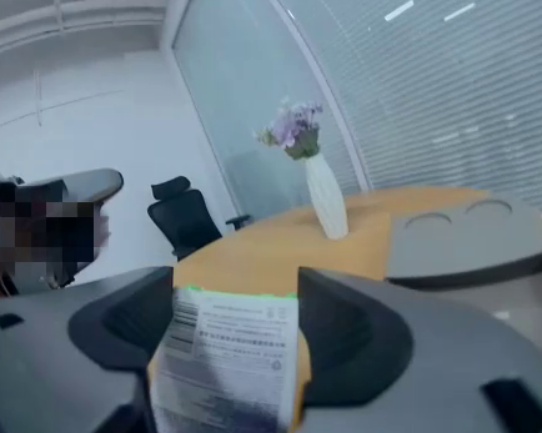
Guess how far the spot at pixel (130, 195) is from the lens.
126.0 centimeters
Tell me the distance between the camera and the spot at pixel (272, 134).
39.9 centimeters
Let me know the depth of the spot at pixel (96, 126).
104.1 centimeters
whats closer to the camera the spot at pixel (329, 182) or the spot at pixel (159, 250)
The spot at pixel (329, 182)
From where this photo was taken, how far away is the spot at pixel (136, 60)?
117.8 centimeters
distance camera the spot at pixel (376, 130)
64.0 centimeters
